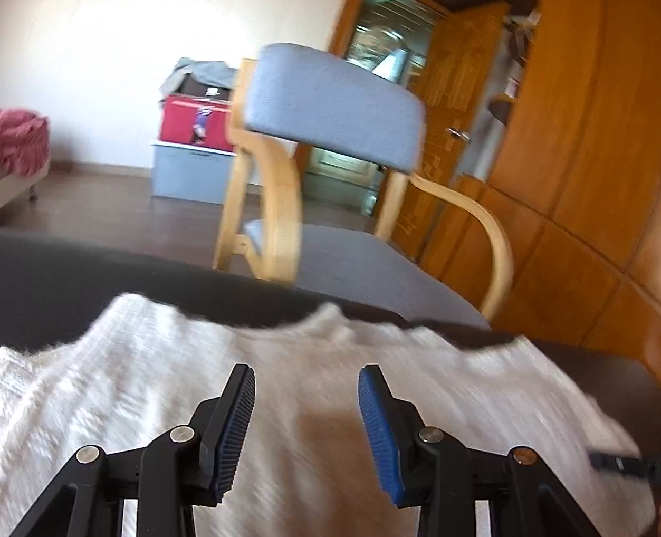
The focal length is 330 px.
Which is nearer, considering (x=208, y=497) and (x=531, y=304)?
(x=208, y=497)

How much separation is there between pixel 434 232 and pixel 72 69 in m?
2.503

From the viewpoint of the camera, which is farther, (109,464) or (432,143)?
(432,143)

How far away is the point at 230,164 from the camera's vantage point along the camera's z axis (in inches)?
67.07

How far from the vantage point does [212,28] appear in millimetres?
1544

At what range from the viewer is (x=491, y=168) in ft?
4.024

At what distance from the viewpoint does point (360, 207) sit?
286.9 cm

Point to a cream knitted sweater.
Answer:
[165, 424]

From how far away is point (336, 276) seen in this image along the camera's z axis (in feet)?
1.750

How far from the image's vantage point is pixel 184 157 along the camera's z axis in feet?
5.209

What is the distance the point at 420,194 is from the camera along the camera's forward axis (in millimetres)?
2002

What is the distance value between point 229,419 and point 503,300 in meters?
0.639

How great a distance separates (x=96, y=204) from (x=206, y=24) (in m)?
1.313

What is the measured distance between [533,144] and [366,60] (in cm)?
252.4

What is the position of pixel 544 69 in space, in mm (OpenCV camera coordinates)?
(885, -815, 922)

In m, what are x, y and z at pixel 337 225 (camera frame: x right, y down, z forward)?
(0.052, -0.293, 2.214)

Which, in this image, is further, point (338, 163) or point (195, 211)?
point (338, 163)

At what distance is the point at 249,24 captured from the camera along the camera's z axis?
63.09 inches

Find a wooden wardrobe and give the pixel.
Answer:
(603,128)
